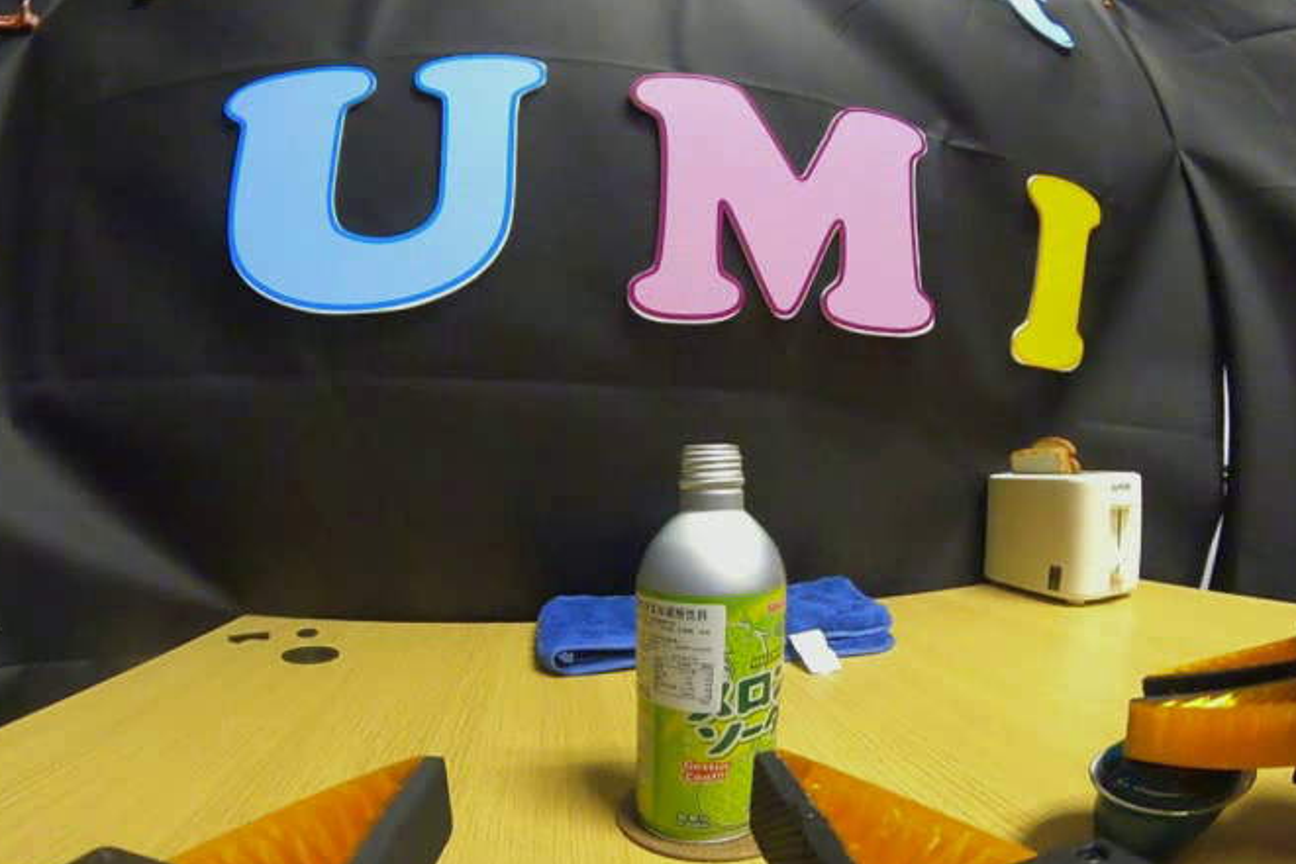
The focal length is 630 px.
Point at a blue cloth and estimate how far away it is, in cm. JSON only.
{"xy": [585, 624], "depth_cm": 54.3}
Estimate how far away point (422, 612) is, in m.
0.609
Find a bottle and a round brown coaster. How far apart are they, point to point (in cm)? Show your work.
Bottle: at (706, 584), depth ≈ 23.1 cm
Round brown coaster: at (732, 849), depth ≈ 22.5 cm
Gap across the image ≈ 14.0 cm
Depth gap = 23.1 − 22.5 = 0.6 cm
Distance = √(gap across the image² + depth gap²) = √(14.0² + 0.6²) = 14.0 cm
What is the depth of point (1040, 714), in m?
0.316
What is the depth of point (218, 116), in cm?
46.0
